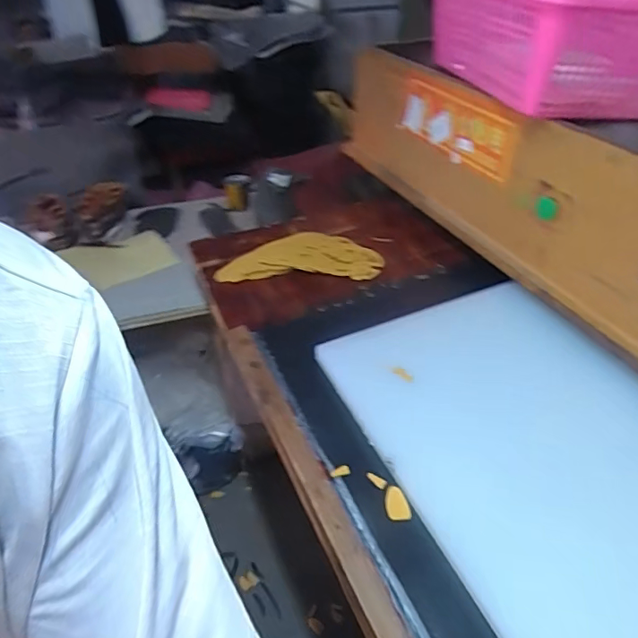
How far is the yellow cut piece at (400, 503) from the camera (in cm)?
65.9
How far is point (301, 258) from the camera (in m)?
1.10
